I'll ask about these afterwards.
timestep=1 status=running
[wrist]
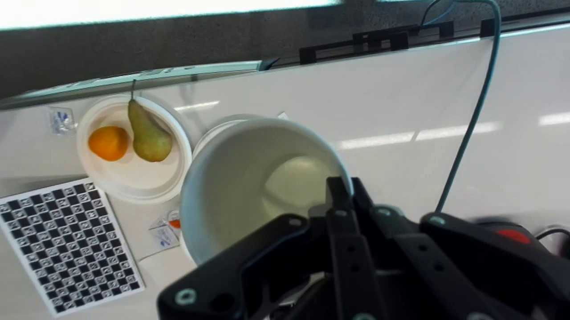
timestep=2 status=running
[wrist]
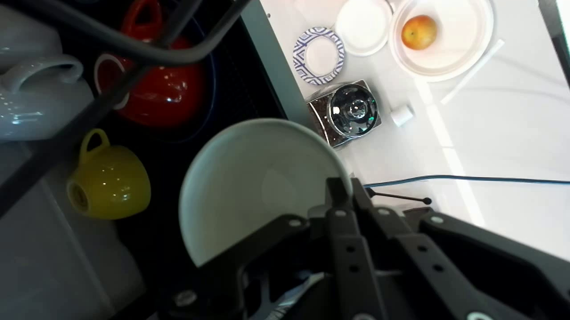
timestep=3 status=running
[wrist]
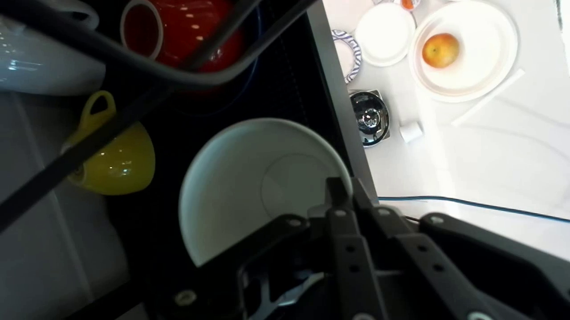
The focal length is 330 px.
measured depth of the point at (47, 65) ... 33.8 cm.
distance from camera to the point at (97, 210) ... 41.5 cm.
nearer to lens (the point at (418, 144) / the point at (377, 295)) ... The point at (377, 295).
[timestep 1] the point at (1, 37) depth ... 148.3 cm.
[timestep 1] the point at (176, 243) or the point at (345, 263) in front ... The point at (345, 263).
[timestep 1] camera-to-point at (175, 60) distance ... 148.7 cm.
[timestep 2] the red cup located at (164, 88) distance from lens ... 28.1 cm.
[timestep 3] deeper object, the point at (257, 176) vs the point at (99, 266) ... The point at (99, 266).
